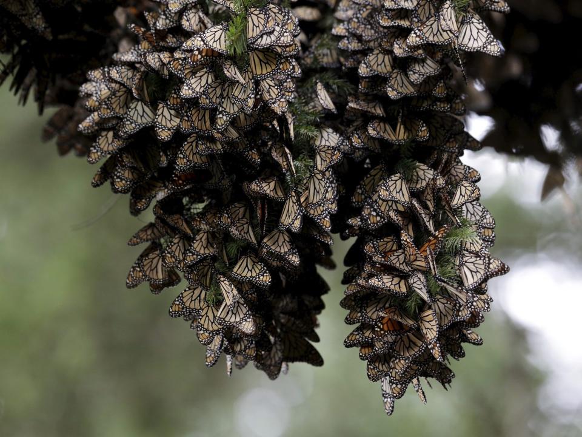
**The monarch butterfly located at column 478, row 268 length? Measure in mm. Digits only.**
50

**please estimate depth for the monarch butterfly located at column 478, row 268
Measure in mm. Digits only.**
788

